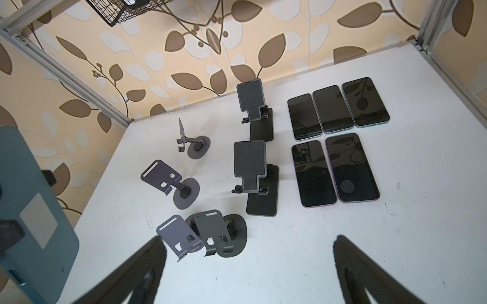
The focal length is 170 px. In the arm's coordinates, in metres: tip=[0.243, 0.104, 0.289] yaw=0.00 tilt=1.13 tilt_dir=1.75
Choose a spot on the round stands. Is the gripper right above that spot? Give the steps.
Round stands: at (169, 176)
Where the gripper would land: (301, 269)
Offset right in the image ≈ -0.294 m
Offset up in the image ≈ 0.190 m
Image right, in the arm's axes = (cos(yaw), sin(yaw)) = (cos(0.00), sin(0.00)) = (1.000, 0.000)
Image up, in the arm's axes = (-sin(yaw), cos(yaw)) = (0.000, 1.000)
Move = offset right × image right + offset up × image up = -0.294 × (1.000, 0.000) + 0.190 × (0.000, 1.000) = (-0.294, 0.190) m
New position = tip + move = (0.243, 0.104) + (-0.294, 0.190) = (-0.051, 0.294) m
Distance to move = √((-0.294)² + 0.190²) = 0.350 m
Lined up (within 0.02 m)? 0.350 ≥ 0.02, so no
